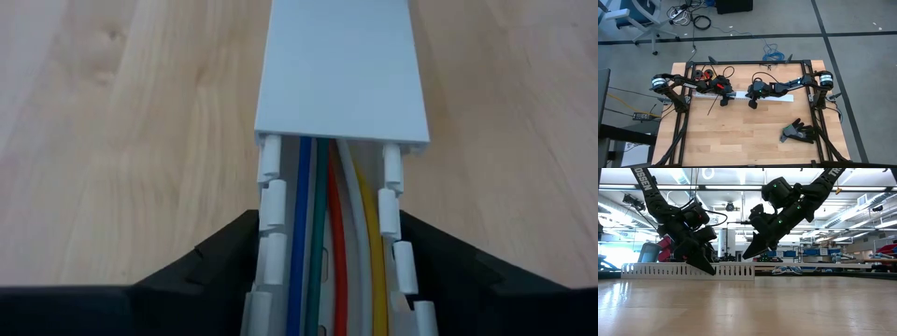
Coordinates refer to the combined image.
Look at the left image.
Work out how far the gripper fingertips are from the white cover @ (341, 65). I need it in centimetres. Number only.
5.4
